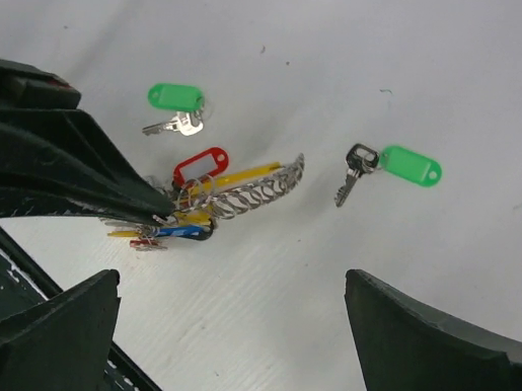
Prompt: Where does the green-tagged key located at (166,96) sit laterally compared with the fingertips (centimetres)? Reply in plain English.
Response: Measured left/right from the fingertips, the green-tagged key located at (166,96) sits 5.7 cm to the left.

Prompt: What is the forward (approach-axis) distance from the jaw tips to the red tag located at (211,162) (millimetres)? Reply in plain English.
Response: Along the tool axis, the red tag located at (211,162) sits beyond the tool tip by 172 mm.

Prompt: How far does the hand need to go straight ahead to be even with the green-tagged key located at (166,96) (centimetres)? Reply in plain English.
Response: The fingertips would come level with the green-tagged key located at (166,96) after a forward move of 21.8 cm.

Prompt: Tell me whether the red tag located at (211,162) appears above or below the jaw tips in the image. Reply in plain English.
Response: In the image, the red tag located at (211,162) is above the jaw tips.

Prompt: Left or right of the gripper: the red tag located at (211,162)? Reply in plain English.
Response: Relative to the end effector, the red tag located at (211,162) falls on the left.

